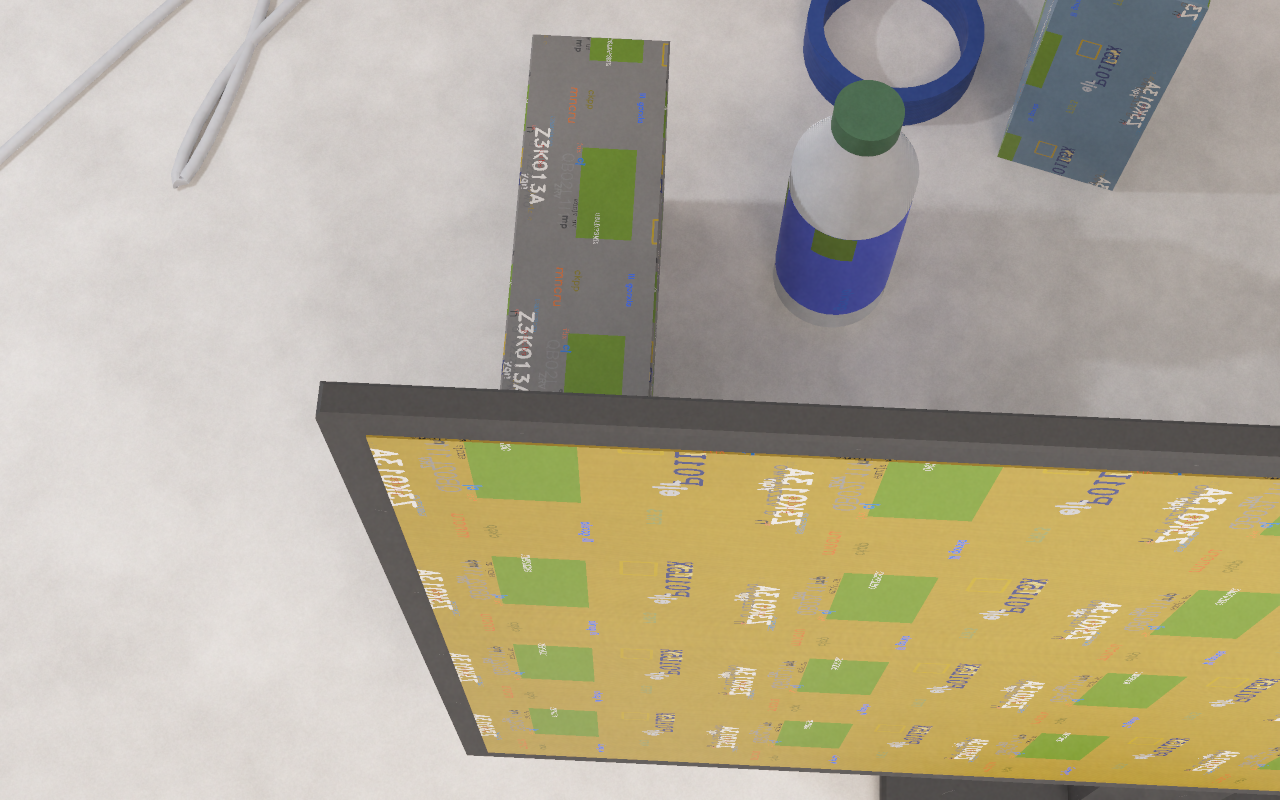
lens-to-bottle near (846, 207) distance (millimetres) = 759
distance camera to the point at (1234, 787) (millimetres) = 650
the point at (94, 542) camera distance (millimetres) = 820
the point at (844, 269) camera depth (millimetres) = 806
